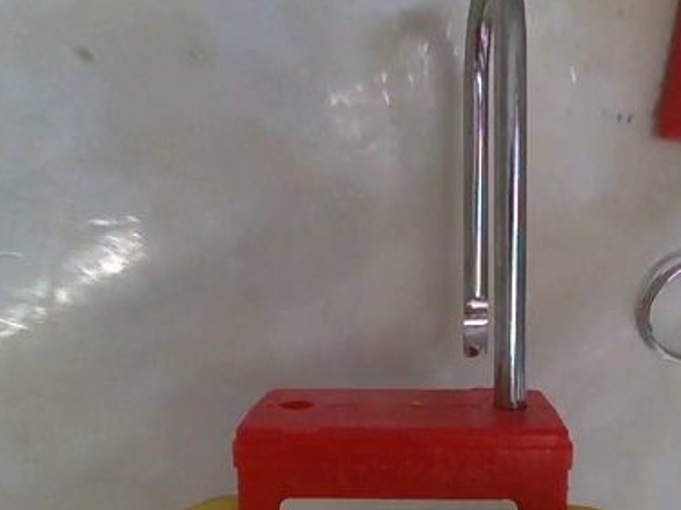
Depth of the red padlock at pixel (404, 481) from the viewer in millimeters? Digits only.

78

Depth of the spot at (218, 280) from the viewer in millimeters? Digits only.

119

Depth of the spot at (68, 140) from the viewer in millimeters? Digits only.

113

